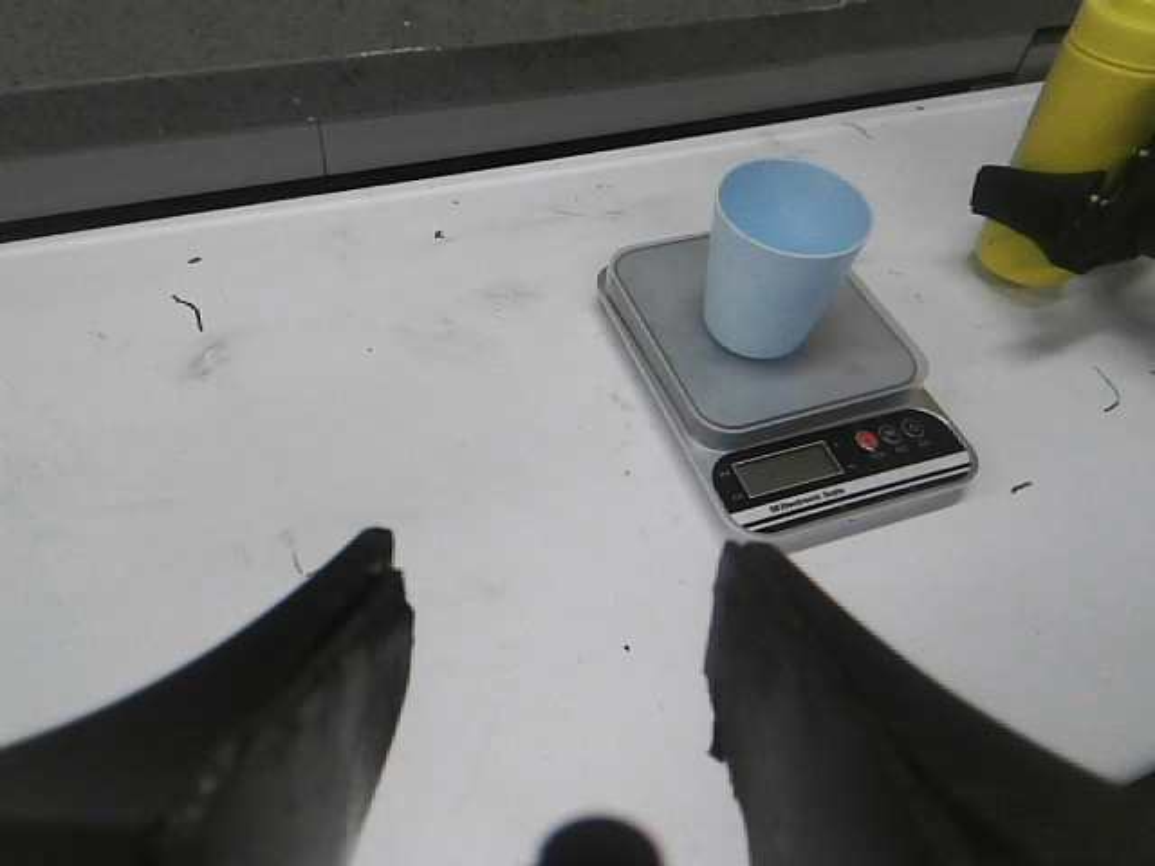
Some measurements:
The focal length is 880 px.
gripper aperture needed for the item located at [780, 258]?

Approx. 6.8 cm.

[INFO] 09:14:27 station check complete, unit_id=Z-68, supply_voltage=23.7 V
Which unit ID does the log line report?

The unit ID is Z-68.

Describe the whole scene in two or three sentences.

A light blue cup sits on an electronic scale on a white, scuffed surface with a grey speckled ledge behind it. On the right, a black gripper is around a yellow cylindrical object. Two dark gripper fingers reach in from the bottom of the view.

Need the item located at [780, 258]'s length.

Approx. 10.2 cm.

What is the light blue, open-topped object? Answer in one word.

Cup

